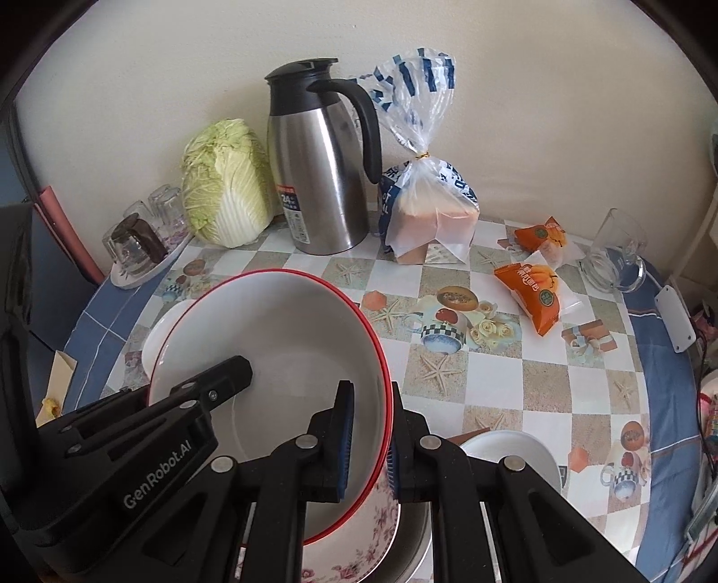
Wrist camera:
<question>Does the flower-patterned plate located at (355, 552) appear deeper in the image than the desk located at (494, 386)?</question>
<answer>no</answer>
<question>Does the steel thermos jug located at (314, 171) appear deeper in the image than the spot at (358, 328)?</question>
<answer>yes</answer>
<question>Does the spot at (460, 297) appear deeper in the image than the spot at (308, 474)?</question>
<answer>yes</answer>
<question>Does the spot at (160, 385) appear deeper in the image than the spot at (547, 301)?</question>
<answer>no</answer>
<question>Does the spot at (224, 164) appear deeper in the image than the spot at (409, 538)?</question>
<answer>yes</answer>
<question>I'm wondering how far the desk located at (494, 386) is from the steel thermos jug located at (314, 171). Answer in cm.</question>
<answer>32.0</answer>
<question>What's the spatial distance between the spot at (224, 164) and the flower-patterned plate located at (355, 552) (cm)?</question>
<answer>44.6</answer>
